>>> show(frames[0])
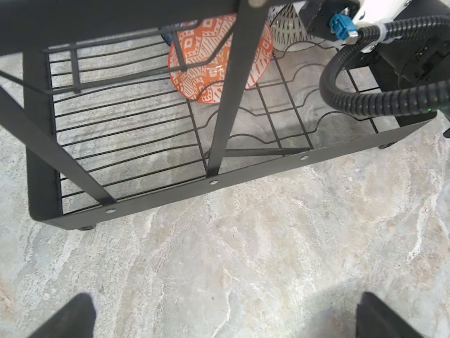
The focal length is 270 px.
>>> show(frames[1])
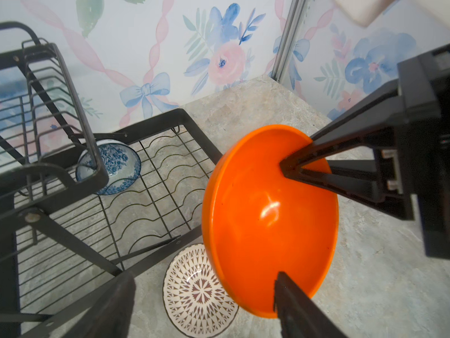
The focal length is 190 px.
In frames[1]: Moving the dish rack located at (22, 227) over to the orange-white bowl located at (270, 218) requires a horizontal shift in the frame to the right.
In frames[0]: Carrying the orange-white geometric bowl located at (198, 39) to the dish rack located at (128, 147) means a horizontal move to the left in the frame.
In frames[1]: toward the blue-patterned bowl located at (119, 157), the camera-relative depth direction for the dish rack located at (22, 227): farther
